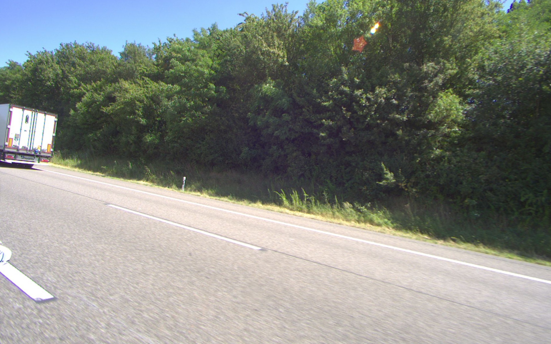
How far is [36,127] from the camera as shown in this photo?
18553 millimetres

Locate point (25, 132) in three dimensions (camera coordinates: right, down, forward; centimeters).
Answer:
(-1604, -290, 1812)

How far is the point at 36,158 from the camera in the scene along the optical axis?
67.9 feet

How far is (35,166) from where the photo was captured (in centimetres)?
2067

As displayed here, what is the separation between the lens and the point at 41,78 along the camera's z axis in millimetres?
38209

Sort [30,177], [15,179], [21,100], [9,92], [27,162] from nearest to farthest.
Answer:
[15,179]
[30,177]
[27,162]
[21,100]
[9,92]

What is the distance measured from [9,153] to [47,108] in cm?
2758

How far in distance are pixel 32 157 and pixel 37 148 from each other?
66 cm

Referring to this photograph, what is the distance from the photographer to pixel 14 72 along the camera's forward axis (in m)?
48.6

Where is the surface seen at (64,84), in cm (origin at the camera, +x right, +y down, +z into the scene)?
(-2892, -1251, 3863)

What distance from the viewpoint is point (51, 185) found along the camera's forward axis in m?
12.6

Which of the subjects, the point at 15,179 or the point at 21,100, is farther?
the point at 21,100

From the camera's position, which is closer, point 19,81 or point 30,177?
point 30,177

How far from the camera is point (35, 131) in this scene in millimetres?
18560

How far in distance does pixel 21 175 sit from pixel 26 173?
189 cm

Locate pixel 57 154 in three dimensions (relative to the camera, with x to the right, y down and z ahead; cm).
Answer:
(-1399, -154, 1807)

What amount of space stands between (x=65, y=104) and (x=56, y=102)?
2.17 metres

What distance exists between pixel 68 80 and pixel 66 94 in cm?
209

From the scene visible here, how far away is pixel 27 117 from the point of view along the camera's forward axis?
59.6ft

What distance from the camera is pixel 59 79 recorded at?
38.4 metres

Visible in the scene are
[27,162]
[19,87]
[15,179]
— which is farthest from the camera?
[19,87]

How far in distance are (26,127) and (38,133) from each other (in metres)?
0.70

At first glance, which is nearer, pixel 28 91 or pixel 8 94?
pixel 28 91
